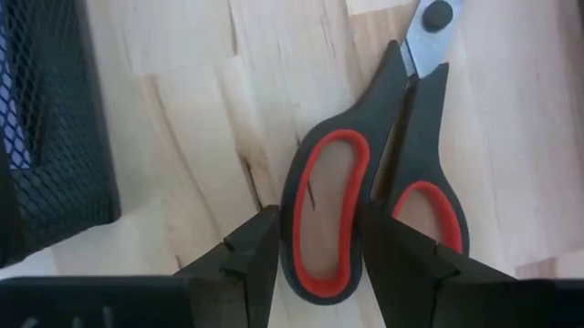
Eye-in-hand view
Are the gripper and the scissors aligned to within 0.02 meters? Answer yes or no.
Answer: no
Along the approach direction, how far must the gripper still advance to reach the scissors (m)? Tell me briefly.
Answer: Approximately 0.011 meters.
